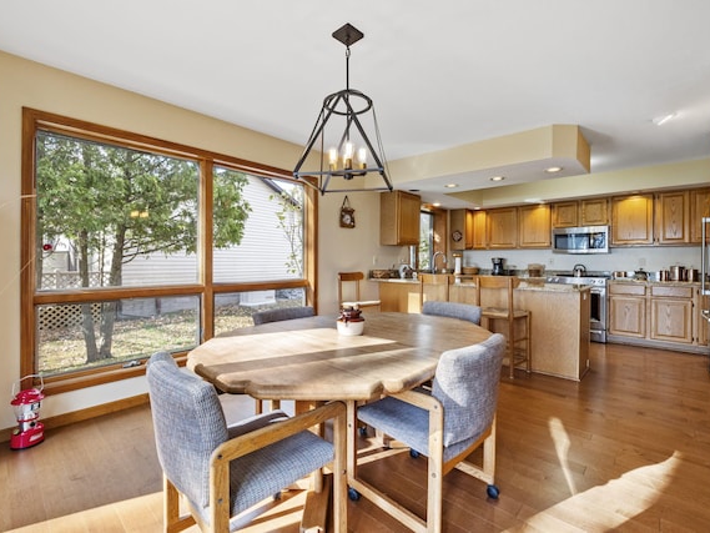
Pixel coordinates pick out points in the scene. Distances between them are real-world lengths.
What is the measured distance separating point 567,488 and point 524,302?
2285 millimetres

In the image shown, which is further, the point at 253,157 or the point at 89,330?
the point at 253,157

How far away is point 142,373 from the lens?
2.95 meters

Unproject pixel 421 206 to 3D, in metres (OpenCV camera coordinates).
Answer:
(1.14, -1.03, 6.06)

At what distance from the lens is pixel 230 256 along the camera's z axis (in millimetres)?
3554

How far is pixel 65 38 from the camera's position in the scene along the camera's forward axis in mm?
2165

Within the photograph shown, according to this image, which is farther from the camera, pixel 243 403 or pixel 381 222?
pixel 381 222

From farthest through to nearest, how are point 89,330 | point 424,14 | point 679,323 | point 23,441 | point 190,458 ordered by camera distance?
point 679,323 > point 89,330 > point 23,441 > point 424,14 > point 190,458

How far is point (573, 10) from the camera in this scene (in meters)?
1.81

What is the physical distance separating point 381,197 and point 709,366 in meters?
4.30

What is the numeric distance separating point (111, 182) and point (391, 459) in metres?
2.89

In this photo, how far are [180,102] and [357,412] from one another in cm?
286

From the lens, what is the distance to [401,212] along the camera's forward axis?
502cm

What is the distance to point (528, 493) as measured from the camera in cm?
178

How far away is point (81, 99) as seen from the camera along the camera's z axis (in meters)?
2.61

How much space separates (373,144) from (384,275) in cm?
192

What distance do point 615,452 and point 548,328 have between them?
1.62 meters

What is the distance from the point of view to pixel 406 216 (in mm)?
5144

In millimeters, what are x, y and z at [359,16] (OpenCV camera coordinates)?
(29, -1335, 1894)

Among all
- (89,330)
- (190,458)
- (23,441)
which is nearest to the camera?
(190,458)

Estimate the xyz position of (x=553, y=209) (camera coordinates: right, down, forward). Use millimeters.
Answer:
(3279, -947, 5767)

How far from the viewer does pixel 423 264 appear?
255 inches

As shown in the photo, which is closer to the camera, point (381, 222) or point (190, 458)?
point (190, 458)
